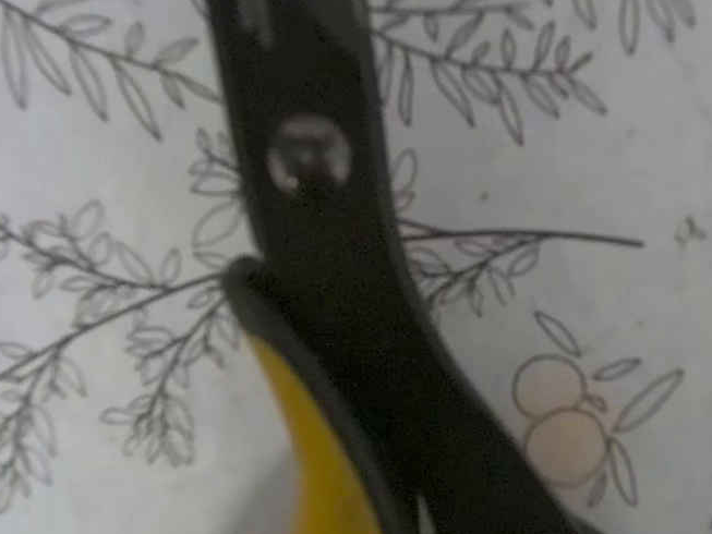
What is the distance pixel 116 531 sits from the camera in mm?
99

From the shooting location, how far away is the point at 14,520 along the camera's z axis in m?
0.101

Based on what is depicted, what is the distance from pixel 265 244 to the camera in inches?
3.25

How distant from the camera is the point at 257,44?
0.079 metres

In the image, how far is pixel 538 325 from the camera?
8.7cm

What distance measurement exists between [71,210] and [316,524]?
0.150 feet

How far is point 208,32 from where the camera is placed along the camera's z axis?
0.086 metres

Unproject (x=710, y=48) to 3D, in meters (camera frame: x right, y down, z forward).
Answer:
(0.040, -0.023, 0.079)

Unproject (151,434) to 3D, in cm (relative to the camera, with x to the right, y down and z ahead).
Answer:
(-2.5, 2.0, 9.6)

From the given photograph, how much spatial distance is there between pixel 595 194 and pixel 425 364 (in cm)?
2.7

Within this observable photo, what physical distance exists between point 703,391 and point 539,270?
0.025 metres

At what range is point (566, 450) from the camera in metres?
0.088

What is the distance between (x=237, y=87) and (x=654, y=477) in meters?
0.066

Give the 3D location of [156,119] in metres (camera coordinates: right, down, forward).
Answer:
(-0.023, -0.016, 0.090)

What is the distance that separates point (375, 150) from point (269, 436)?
0.122 ft

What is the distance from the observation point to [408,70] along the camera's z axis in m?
0.084

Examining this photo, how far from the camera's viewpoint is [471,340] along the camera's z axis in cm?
8.8
